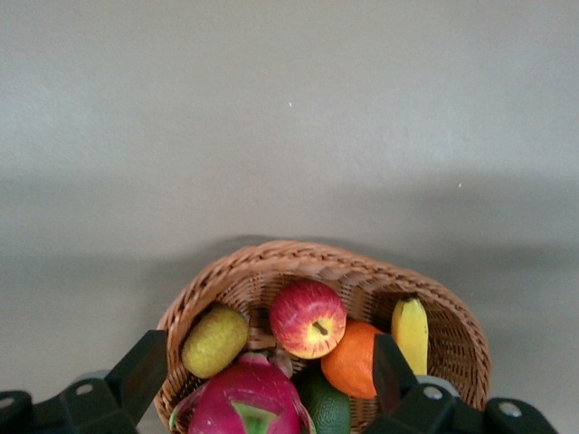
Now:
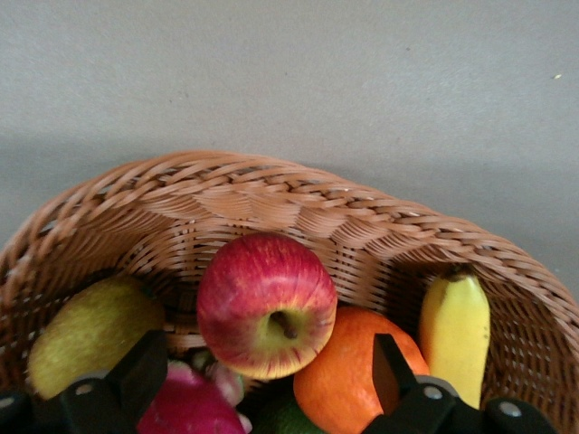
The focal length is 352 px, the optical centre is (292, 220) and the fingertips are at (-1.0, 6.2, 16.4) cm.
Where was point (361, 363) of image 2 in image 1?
[360, 348]
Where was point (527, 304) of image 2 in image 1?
[448, 313]
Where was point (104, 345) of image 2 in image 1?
[228, 342]
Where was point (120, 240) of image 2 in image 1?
[226, 285]
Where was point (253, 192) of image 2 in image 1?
[304, 260]
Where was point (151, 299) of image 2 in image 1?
[243, 318]
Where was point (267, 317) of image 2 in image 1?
[312, 324]
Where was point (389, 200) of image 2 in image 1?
[372, 261]
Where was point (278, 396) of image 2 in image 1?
[311, 375]
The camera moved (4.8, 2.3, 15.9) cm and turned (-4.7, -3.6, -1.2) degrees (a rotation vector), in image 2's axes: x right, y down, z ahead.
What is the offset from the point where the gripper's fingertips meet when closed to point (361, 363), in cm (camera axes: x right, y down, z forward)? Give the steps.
Same point in image 1: (360, 348)
Lens distortion: small
Corrected for the turn = (360, 348) rotated by (4.7, 3.6, 1.2) degrees = (379, 319)
Shift in y = 319 - 363 = -44 px
Pixels from centre = 319 - 220 = 99 px
Depth = (focal length * move down - pixels from centre * move ahead) / shift = (352 * 2.3 - 99 * 15.9) / (-44) = (809.6 - 1574.1) / (-44) = -764.5 / (-44) = 17.4 cm
Right of the camera = (x - centre x) * depth / focal length = (361 - 292) * 17.4 / 352 = 3.4 cm
Down from the camera = (y - centre y) * depth / focal length = (363 - 220) * 17.4 / 352 = 7.1 cm
From the fingertips = (right, down, depth) - fingertips = (3.4, 7.1, 17.4) - (-1.0, 6.2, 16.4) = (4.4, 0.9, 1.0) cm
Would closing now pinch that exact spot? maybe
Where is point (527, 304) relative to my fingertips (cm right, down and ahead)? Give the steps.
Same point in image 1: (448, 313)
Lens distortion: small
Corrected for the turn = (448, 313) rotated by (4.7, 3.6, 1.2) degrees = (470, 288)
Shift in x = 470 - 527 = -57 px
Pixels from centre = 470 - 292 = 178 px
Depth = (focal length * move right - pixels from centre * move ahead) / shift = (352 * 4.8 - 178 * 15.9) / (-57) = (1689.6 - 2830.2) / (-57) = -1140.6 / (-57) = 20.0 cm
Right of the camera ≈ 13.6 cm
Down from the camera ≈ 4.8 cm
From the fingertips = (right, down, depth) - fingertips = (13.6, 4.8, 20.0) - (-1.0, 6.2, 16.4) = (14.6, -1.4, 3.6) cm
Would closing now pinch that exact spot? no
